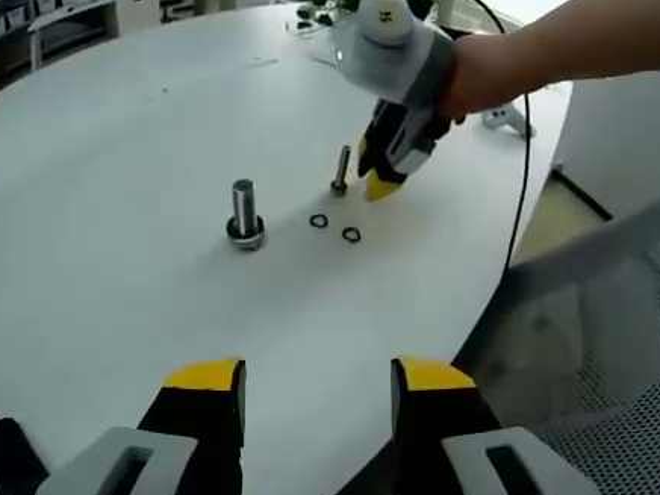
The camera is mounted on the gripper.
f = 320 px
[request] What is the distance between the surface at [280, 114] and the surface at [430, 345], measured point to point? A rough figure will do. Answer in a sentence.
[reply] The actual distance between the surface at [280, 114] and the surface at [430, 345] is close to 38 cm.
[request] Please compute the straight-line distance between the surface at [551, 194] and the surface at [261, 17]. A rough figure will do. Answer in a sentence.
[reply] The surface at [261, 17] lies at a distance from the surface at [551, 194] of about 215 cm.
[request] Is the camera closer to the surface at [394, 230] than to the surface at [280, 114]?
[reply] Yes.
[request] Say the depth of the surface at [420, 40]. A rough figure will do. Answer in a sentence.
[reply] The distance between the lens and the surface at [420, 40] is 18 cm.
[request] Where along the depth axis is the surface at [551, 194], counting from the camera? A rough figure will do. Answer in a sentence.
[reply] The scene depth at the surface at [551, 194] is 190 cm.
